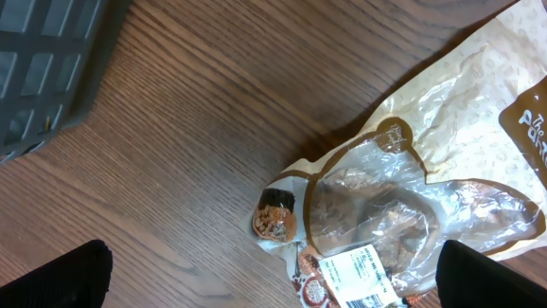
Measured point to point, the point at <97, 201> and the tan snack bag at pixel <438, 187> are 10.8 inches apart.
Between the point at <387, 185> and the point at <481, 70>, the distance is 3.4 inches.
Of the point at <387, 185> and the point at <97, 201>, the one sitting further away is the point at <97, 201>.
